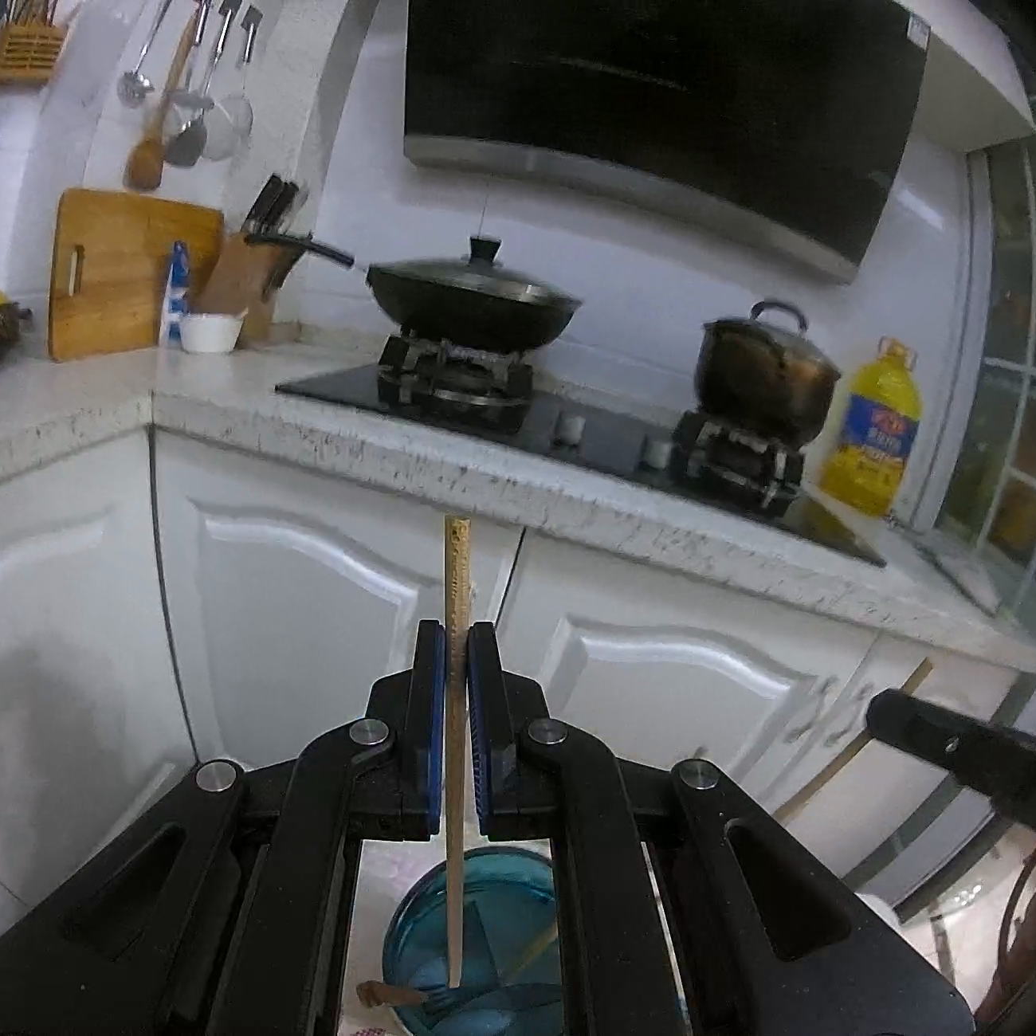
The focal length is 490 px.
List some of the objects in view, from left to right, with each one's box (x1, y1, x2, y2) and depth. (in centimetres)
wooden cutting board: [49, 189, 223, 360], 55.4 cm
white bowl: [179, 314, 243, 354], 67.8 cm
wooden knife block: [192, 234, 285, 346], 73.4 cm
black frying pan: [247, 233, 581, 354], 56.8 cm
black gas stove: [277, 336, 885, 566], 65.0 cm
brown cooking pot: [696, 300, 841, 449], 51.9 cm

